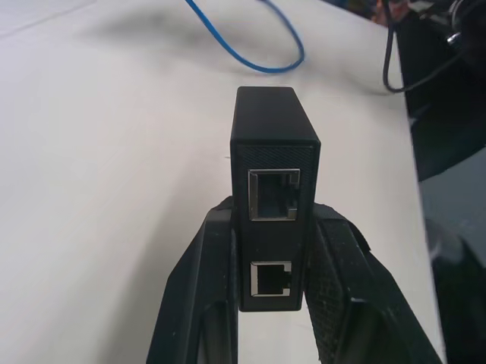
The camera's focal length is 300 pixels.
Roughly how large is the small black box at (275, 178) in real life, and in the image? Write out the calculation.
Physical span ≈ 7.3 cm
Edges: (275, 87), (275, 309)
Span in pixels = 309 − 87 = 222 px
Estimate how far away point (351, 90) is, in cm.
35.3
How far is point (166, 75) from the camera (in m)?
0.27
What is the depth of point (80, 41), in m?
0.28
